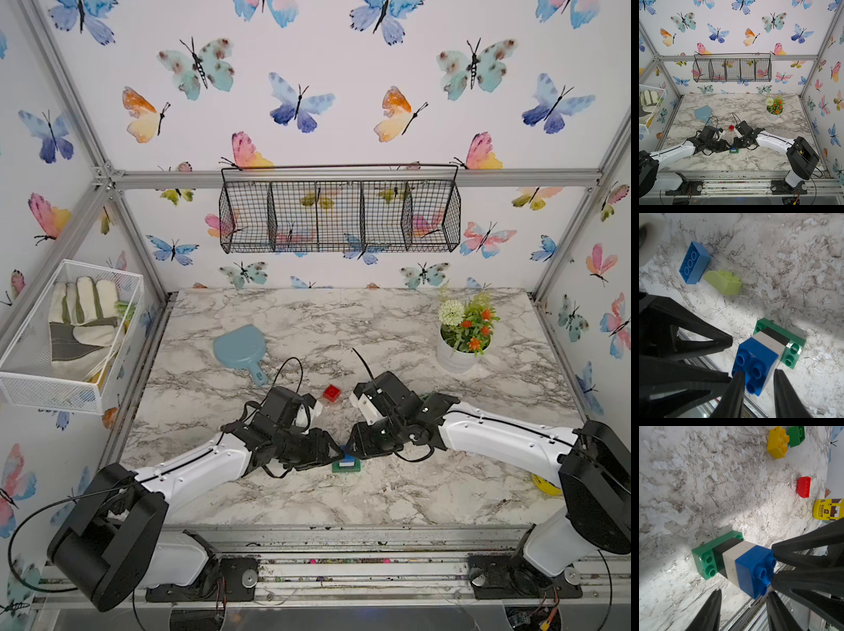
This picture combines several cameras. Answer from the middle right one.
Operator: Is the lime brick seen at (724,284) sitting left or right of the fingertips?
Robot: That's left.
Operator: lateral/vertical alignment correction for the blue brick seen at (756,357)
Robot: Move 0.000 m left and 0.017 m up to align with the blue brick seen at (756,357).
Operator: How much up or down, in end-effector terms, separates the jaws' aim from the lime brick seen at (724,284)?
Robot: 0.043 m up.
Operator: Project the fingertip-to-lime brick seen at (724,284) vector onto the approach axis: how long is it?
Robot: Around 0.098 m to go.
